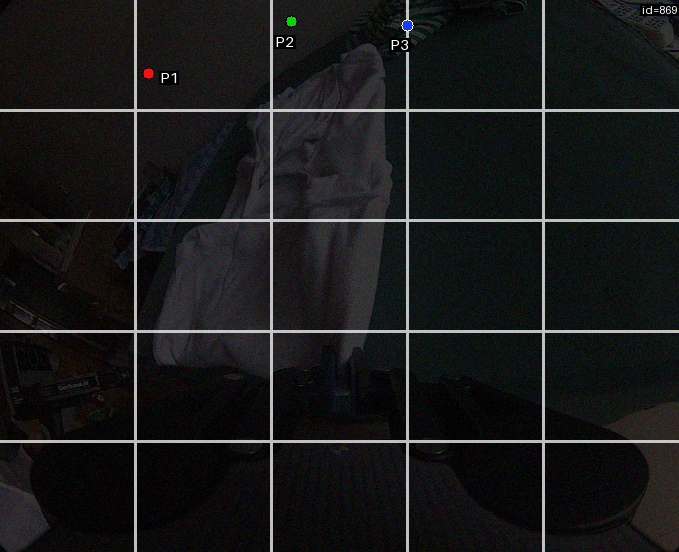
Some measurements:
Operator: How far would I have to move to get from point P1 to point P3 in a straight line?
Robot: About 86.8 centimeters.
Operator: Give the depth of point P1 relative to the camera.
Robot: About 72.7 centimeters.
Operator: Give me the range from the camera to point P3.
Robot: About 34.2 centimeters.
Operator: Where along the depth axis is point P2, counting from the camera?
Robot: About 59.7 centimeters.
